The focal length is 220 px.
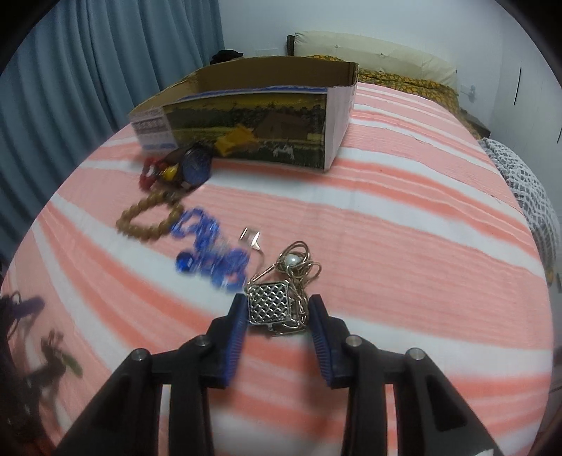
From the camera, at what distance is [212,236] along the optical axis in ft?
0.526

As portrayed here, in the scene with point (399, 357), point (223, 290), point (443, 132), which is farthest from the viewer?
point (443, 132)

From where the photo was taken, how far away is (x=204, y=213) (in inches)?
7.04

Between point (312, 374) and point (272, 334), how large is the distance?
0.110 feet

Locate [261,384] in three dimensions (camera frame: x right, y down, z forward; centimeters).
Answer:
(-0.8, 7.9, 10.1)

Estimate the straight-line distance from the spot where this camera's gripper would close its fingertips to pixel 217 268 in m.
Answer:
0.049

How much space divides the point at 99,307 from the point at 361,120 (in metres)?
0.402

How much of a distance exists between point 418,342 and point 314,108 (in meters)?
0.189

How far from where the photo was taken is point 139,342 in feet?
0.383

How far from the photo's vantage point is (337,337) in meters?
0.078

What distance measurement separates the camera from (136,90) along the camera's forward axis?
3.335ft

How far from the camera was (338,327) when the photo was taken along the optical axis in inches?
3.33

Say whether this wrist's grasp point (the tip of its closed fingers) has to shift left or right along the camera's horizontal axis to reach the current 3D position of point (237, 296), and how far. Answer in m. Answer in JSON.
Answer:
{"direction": "left", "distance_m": 0.023}

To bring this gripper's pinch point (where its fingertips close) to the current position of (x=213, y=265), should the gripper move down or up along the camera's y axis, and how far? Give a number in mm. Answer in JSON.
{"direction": "up", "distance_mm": 21}

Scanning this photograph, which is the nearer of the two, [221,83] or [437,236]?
[437,236]

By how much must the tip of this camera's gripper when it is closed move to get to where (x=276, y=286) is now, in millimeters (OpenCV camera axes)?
(-1, -12, -9)

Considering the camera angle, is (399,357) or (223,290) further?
(223,290)

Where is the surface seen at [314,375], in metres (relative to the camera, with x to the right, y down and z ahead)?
(0.021, 0.074, 0.102)

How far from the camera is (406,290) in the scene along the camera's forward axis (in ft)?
0.407

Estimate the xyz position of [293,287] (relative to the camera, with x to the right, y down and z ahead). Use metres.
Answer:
(0.010, 0.025, 0.119)

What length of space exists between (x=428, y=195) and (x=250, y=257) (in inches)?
7.09

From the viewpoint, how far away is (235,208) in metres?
0.182

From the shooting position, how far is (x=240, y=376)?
0.343ft

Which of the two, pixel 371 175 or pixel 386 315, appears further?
pixel 371 175

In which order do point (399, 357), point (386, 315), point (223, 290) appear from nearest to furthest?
point (399, 357) < point (386, 315) < point (223, 290)

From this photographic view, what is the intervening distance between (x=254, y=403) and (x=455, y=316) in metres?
0.143

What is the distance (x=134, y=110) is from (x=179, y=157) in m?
0.150
